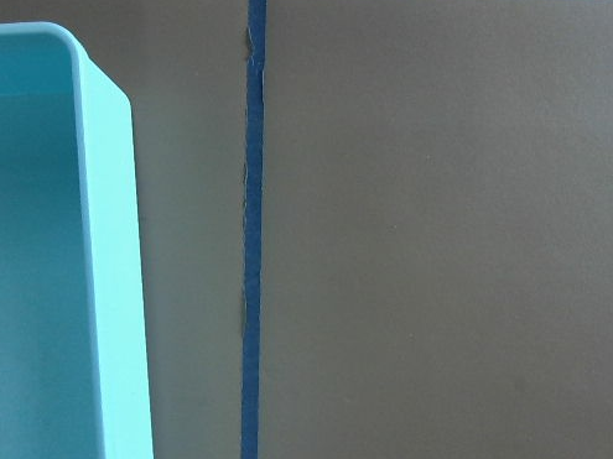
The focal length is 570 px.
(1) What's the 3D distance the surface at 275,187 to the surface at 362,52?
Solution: approximately 0.095 m
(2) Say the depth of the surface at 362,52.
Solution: approximately 0.333 m
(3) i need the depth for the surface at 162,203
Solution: approximately 0.338 m
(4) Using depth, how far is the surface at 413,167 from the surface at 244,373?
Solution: approximately 0.160 m
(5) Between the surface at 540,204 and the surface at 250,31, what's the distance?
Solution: approximately 0.203 m
